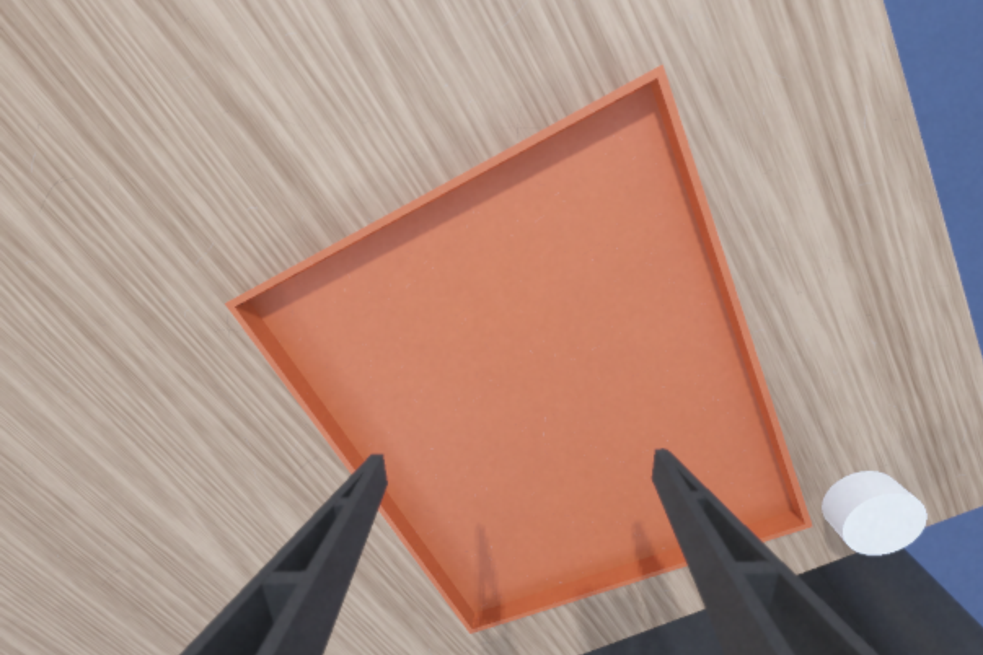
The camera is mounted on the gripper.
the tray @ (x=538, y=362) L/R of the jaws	Right.
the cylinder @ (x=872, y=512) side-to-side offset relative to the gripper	0.20 metres to the right.
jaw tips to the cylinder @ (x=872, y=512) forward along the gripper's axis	0.08 metres.
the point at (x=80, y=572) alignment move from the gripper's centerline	0.32 metres to the left; 0.18 metres down.
